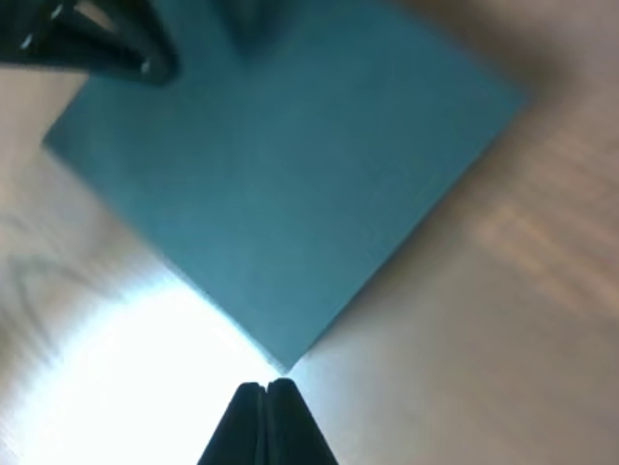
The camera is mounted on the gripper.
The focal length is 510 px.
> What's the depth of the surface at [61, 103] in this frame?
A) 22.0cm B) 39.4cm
B) 39.4cm
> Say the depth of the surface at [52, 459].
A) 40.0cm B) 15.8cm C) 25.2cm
A) 40.0cm
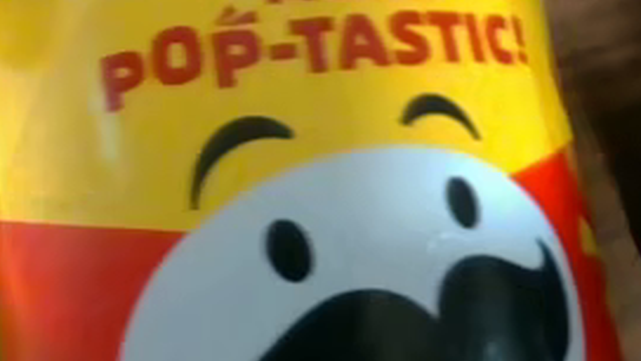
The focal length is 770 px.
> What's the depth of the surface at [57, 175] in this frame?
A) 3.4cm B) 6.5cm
B) 6.5cm
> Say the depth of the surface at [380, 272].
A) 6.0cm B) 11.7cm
A) 6.0cm
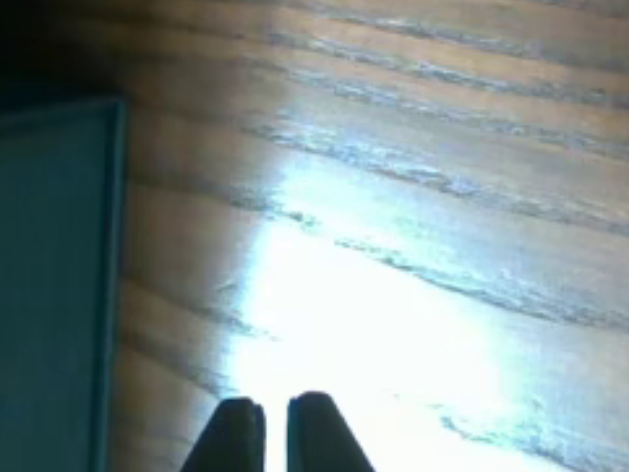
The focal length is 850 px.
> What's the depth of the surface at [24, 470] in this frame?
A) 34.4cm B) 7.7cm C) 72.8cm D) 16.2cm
D) 16.2cm
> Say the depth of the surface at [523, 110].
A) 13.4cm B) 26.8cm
A) 13.4cm
